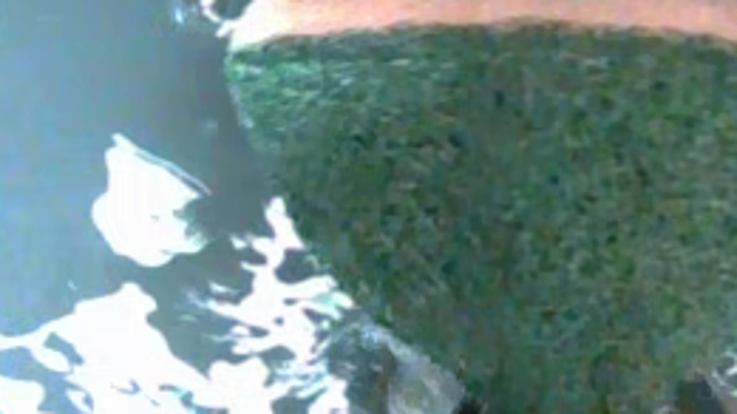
Q1. What's the additional depth of pixel (x=52, y=256) compared with pixel (x=463, y=304)? No need to be exact.
A1. 3 centimeters

Q2. What's the additional depth of pixel (x=205, y=216) compared with pixel (x=409, y=134)? No need to be exact.
A2. 3 centimeters

Q3. What's the additional depth of pixel (x=92, y=222) compared with the green sponge located at (x=588, y=208)?
A) 2 centimeters
B) 3 centimeters
A3. B)

Q4. Give me the range from the camera to pixel (x=225, y=7).
A) 9 centimeters
B) 2 centimeters
C) 4 centimeters
D) 1 centimeter
A4. A)

Q5. If you measured straight from pixel (x=409, y=134) to pixel (x=233, y=180) with a ruler, what would you get? No need to be exact.
A5. 3 centimeters

Q6. Can you tell how far pixel (x=233, y=180) is from the camera?
A) 7 centimeters
B) 15 centimeters
C) 10 centimeters
A6. C)

